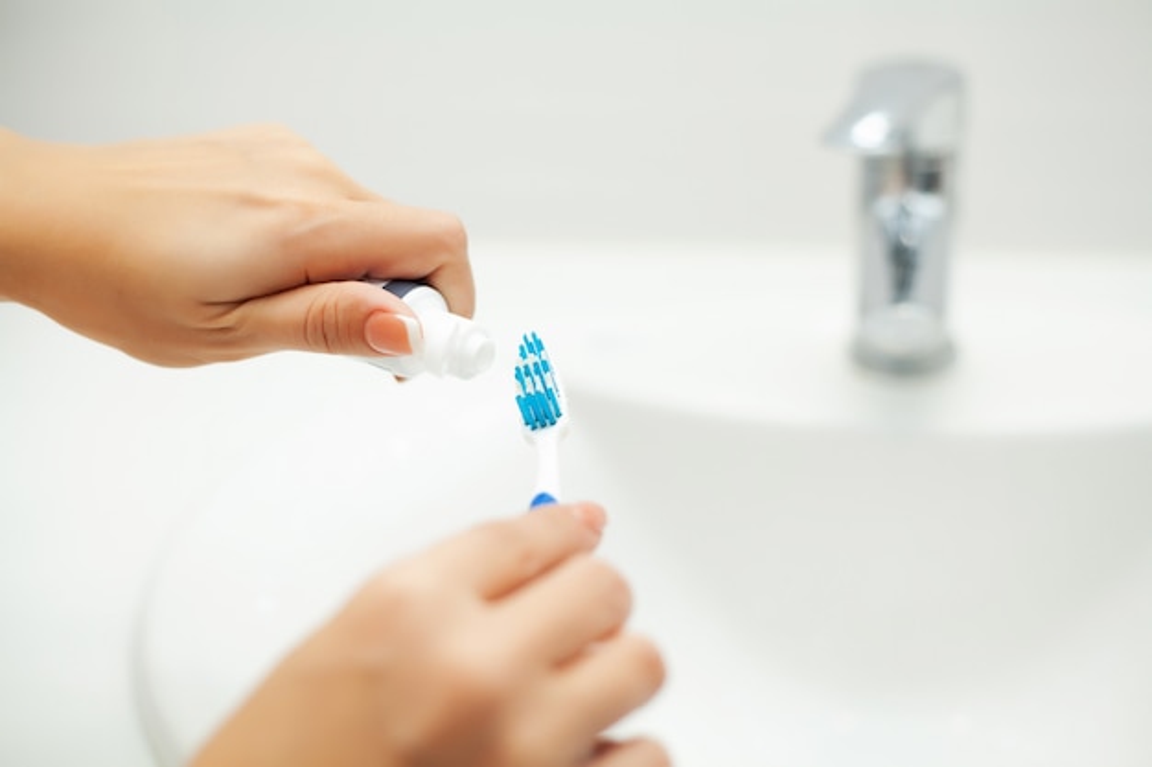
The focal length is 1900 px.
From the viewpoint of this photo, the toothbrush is 591 mm away.
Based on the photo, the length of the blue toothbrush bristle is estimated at 30 mm.
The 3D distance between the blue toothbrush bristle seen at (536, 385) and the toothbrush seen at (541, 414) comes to 13 mm.
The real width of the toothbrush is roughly 14 mm.
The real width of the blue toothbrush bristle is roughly 12 mm.
